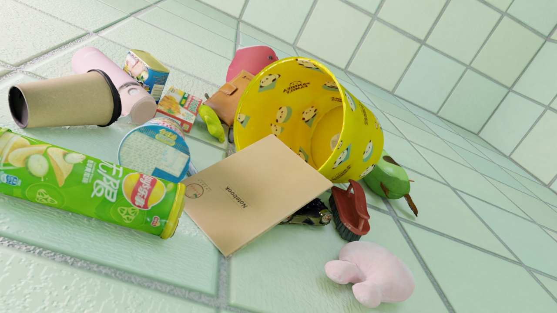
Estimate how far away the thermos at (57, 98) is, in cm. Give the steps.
Edges: (11, 115), (119, 94)
Real span parallel to the image plane ≈ 16.6 cm
Span in pixels = √((119 − 11)² + (115 − 94)²) = 110 px
Focal length ≈ 400 px
Distance = focal length × real span ÷ span in pixels = 400 × 16.6 ÷ 110 = 60.4 cm
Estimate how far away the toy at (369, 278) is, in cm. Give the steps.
Edges: (340, 249), (404, 300)
Real span parallel to the image plane ≈ 12.2 cm
Span in pixels = √((404 − 340)² + (300 − 249)²) = 82 px
Distance = focal length × real span ÷ span in pixels = 400 × 12.2 ÷ 82 = 59.5 cm
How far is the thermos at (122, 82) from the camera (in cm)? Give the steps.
Edges: (78, 49), (151, 119)
Real span parallel to the image plane ≈ 18.6 cm
Span in pixels = √((151 − 78)² + (119 − 49)²) = 101 px
Distance = focal length × real span ÷ span in pixels = 400 × 18.6 ÷ 101 = 73.7 cm
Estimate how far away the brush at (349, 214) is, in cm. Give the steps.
Edges: (349, 179), (361, 236)
Real span parallel to the image plane ≈ 10.7 cm
Span in pixels = √((361 − 349)² + (236 − 179)²) = 58 px
Distance = focal length × real span ÷ span in pixels = 400 × 10.7 ÷ 58 = 73.8 cm
